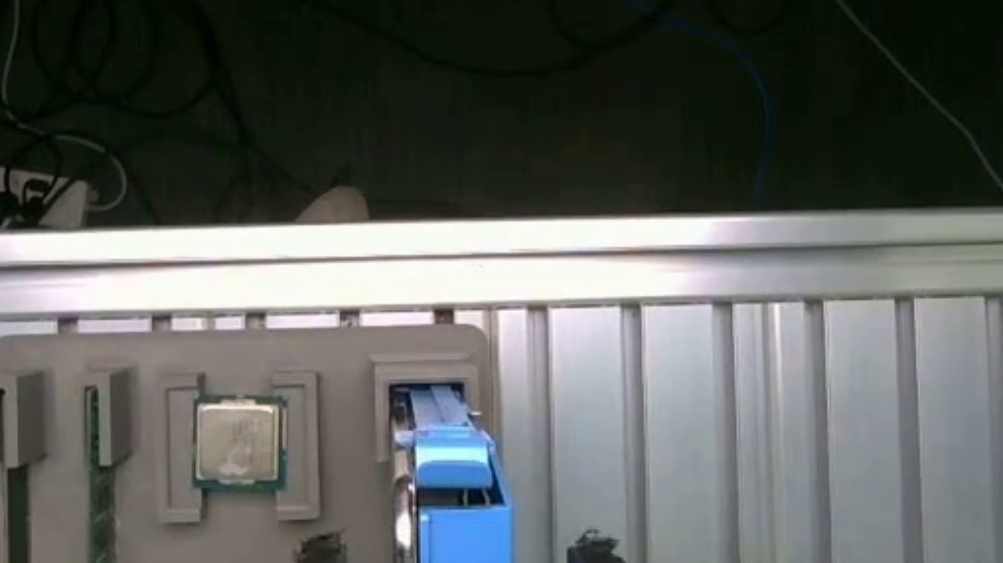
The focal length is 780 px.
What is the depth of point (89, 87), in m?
1.146
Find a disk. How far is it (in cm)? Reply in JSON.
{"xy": [455, 475], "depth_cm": 17.2}
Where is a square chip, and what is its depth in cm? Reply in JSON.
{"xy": [239, 441], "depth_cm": 30.7}
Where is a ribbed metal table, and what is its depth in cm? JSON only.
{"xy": [800, 435], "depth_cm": 33.0}
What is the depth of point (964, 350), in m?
0.332
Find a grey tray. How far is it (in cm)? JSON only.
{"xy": [336, 396], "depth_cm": 31.9}
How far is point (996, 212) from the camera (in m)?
0.331
